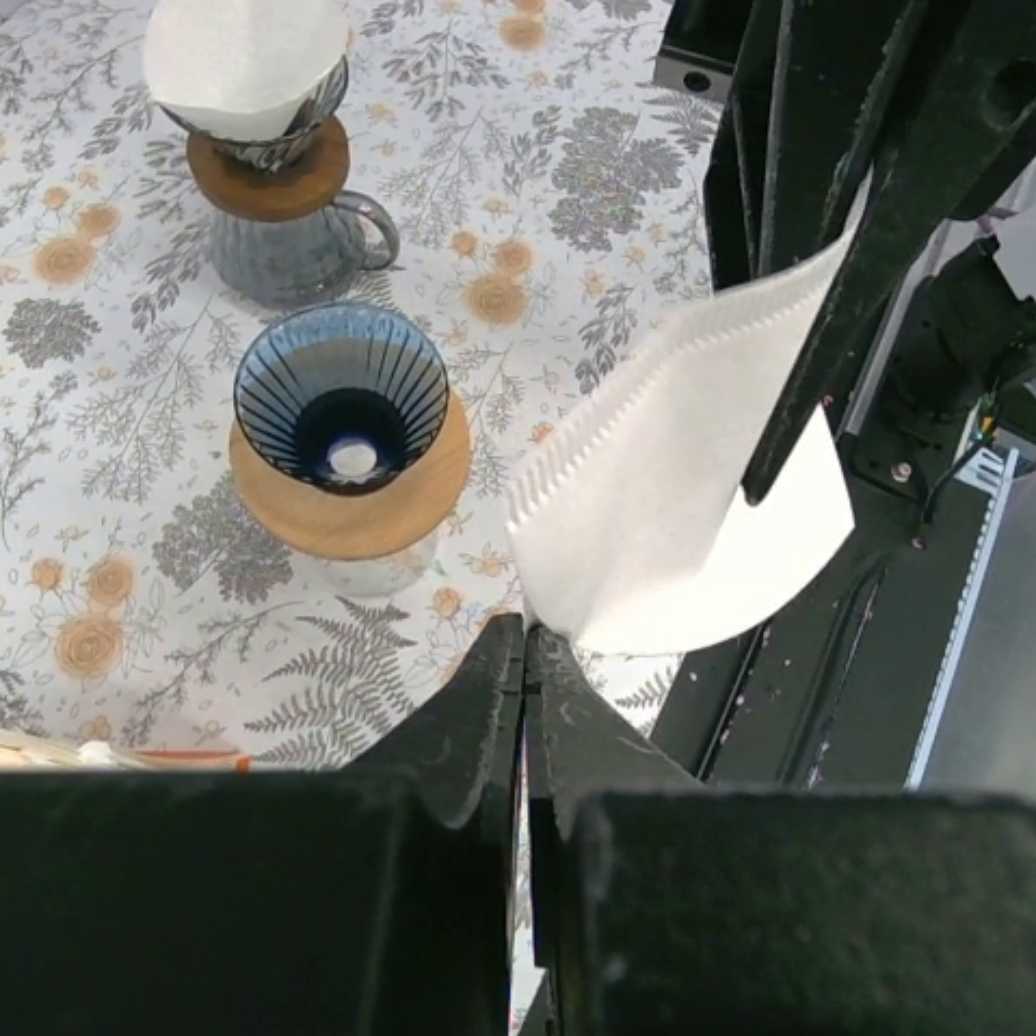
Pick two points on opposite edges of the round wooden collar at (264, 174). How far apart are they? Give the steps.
Actual size ≈ 9.5 cm
Edge pixels: (196, 183), (349, 164)
Size in the image = √((349 − 196)² + (183 − 164)²) = 154 px
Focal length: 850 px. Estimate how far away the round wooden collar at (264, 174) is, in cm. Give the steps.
Depth = focal length × actual size ÷ size in the image = 850 × 9.5 ÷ 154 = 52.4 cm
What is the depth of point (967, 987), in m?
0.03
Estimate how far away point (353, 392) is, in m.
0.43
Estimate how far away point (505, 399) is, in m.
0.61
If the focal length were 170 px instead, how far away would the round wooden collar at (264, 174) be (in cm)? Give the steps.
Depth = focal length × actual size ÷ size in the image = 170 × 9.5 ÷ 154 = 10.5 cm
